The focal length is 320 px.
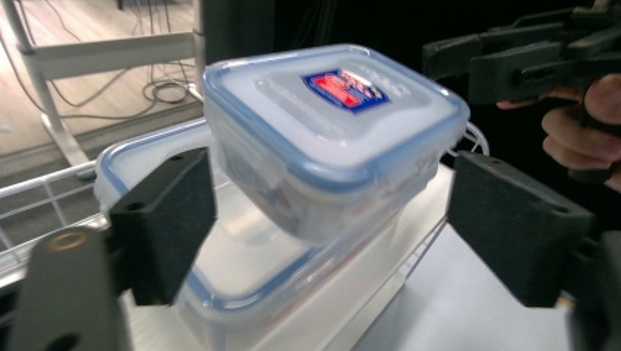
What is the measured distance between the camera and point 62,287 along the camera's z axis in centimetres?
5.4

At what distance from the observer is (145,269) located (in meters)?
0.073

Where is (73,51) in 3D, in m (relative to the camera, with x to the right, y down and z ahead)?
(-0.973, -0.510, 1.296)

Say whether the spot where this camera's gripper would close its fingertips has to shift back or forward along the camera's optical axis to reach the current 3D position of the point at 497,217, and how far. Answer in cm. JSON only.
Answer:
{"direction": "back", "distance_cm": 1.9}

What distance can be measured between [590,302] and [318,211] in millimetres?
80

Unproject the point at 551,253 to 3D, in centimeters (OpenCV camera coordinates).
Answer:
(5.9, 1.9, 7.7)

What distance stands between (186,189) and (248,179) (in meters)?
0.056

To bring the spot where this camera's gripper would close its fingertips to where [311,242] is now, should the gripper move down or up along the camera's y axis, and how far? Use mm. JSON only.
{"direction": "down", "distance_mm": 26}

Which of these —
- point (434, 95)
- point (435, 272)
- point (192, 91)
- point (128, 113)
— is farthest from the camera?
point (192, 91)

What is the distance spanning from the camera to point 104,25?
2294 mm

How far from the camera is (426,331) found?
0.413 metres

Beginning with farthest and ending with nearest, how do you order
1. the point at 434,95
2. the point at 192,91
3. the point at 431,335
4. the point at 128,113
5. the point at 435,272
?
1. the point at 192,91
2. the point at 128,113
3. the point at 435,272
4. the point at 431,335
5. the point at 434,95

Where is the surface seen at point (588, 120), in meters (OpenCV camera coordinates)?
(0.177, -0.035, 0.201)

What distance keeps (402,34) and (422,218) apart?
111.1 cm

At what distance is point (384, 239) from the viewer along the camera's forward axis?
24.8 centimetres

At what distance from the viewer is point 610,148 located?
0.192 m

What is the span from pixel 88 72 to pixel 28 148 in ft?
1.341

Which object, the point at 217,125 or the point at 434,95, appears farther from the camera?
the point at 434,95

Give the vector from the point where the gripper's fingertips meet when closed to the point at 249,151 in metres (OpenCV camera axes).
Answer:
(-0.035, -0.012, 0.020)

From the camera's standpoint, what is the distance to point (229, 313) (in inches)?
4.86

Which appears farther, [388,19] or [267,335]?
[388,19]

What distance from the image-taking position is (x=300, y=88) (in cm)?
15.1

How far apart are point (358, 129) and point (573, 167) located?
0.603 ft

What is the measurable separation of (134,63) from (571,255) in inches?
69.78

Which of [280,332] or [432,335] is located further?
[432,335]

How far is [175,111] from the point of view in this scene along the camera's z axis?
175.7cm

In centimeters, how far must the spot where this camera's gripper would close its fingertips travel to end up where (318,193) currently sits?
0.9
